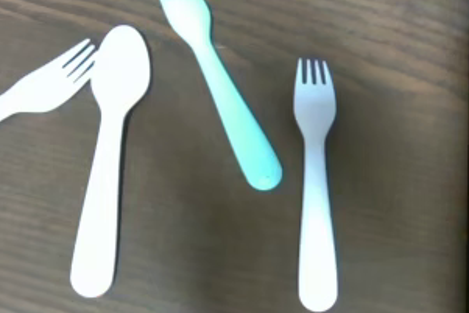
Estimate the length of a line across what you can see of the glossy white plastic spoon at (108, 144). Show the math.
Physical size: about 16.7 cm
Edges: (82, 296), (130, 26)
Size in pixels = sqrt((130 - 82)^2 + (296 - 26)^2) = 274 px
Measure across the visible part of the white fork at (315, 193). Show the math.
Physical size: about 15.8 cm
Edges: (314, 61), (316, 312)
Size in pixels = sqrt((316 - 314)^2 + (312 - 61)^2) = 251 px
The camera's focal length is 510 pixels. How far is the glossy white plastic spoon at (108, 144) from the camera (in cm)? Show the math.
Depth = focal length * physical size / size in pixels = 510 * 16.7 / 274 = 31.1 cm
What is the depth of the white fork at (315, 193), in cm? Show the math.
Depth = focal length * physical size / size in pixels = 510 * 15.8 / 251 = 32.1 cm
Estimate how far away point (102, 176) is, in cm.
29.1
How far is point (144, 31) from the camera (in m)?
0.316
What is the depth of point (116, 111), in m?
0.299
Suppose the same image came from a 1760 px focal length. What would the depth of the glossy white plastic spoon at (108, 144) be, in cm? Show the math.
Depth = focal length * physical size / size in pixels = 1760 * 16.7 / 274 = 107.3 cm
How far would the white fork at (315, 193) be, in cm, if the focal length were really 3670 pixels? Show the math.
Depth = focal length * physical size / size in pixels = 3670 * 15.8 / 251 = 231.0 cm
